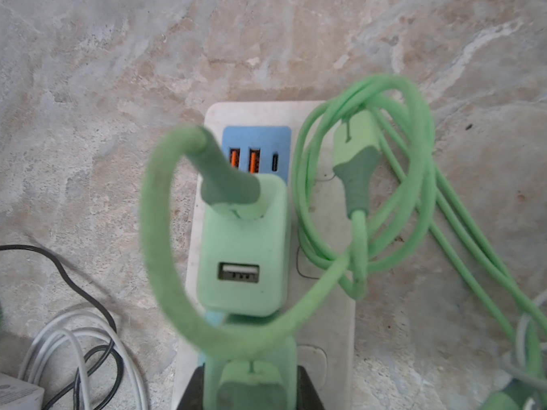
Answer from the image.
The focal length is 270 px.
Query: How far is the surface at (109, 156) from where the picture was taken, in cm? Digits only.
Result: 17.7
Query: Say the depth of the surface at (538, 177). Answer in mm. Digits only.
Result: 151
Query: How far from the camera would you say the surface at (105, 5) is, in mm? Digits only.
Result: 205
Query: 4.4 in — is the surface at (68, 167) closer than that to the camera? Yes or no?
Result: no
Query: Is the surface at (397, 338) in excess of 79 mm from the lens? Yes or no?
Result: yes
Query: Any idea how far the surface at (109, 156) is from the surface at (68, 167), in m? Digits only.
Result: 0.031
